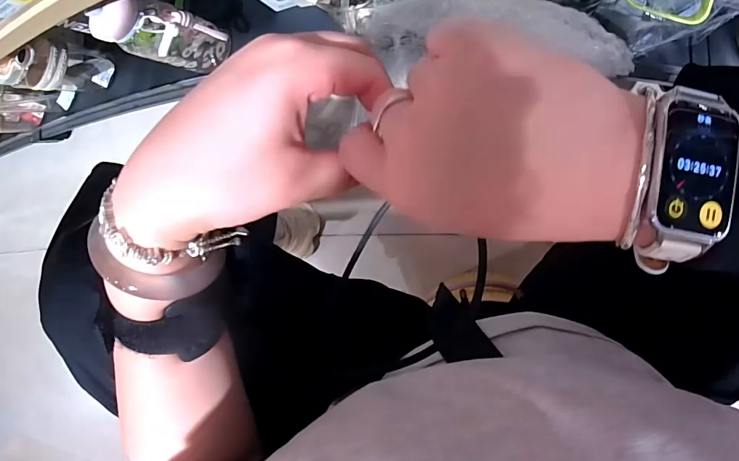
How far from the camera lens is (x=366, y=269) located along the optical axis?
0.706 m

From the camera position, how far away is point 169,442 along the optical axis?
0.657 ft

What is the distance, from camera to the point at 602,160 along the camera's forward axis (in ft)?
0.393

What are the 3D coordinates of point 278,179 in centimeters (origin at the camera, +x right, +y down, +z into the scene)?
(-3.4, -1.9, 16.3)

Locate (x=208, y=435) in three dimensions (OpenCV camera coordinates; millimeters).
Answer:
(-96, 110, 223)

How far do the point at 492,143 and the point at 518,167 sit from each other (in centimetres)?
1.1

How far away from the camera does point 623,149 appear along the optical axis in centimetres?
11.7

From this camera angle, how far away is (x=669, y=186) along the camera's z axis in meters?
0.106

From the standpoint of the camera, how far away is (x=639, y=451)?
12.2cm

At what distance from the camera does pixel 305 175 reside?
0.565 feet

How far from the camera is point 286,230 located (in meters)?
0.661

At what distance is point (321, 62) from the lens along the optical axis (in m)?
0.164

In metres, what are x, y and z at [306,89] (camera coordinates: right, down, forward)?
(-0.025, -0.053, 0.162)
